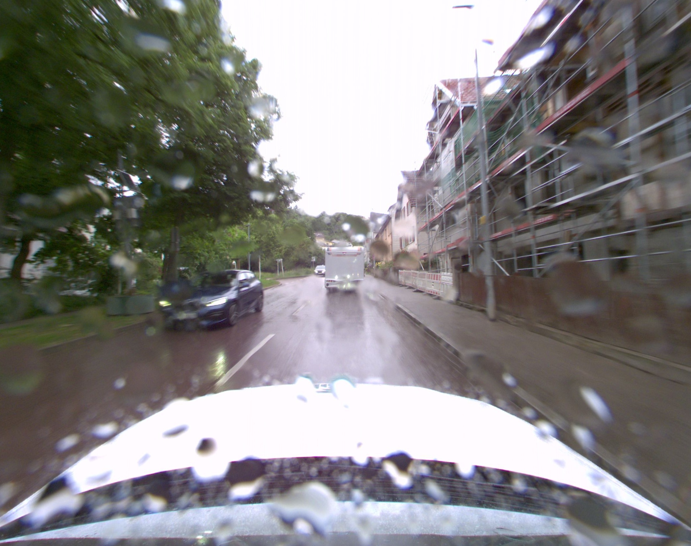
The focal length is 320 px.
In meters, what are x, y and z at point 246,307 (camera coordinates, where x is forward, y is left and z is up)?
(9.12, 2.93, -0.99)

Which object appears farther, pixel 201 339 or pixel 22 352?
pixel 201 339

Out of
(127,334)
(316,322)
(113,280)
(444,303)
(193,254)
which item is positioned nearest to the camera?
(127,334)

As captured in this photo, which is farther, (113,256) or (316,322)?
(113,256)

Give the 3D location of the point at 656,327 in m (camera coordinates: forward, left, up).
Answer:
(4.17, -3.73, -0.64)

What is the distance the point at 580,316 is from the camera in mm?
5451

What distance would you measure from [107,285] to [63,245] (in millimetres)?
2654

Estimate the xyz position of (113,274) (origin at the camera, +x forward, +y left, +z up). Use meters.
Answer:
(15.50, 11.98, -0.06)

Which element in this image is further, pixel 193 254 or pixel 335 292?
pixel 193 254

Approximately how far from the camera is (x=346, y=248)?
17.7 meters

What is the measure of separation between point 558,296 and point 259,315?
7.53m

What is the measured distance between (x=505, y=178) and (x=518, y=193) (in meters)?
4.18

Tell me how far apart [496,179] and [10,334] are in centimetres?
1478

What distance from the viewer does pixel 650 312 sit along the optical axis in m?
4.24

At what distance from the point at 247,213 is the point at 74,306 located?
26.9ft

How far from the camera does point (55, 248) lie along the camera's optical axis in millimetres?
14050

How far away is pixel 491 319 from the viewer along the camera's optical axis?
26.2 feet

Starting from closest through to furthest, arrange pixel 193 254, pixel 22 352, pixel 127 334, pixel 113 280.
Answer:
1. pixel 22 352
2. pixel 127 334
3. pixel 113 280
4. pixel 193 254

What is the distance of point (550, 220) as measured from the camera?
1028 centimetres

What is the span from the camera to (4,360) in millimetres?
4570

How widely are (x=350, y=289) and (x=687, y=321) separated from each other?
1435 centimetres

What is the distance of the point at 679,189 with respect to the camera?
6.41 m

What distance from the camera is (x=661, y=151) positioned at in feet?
22.1
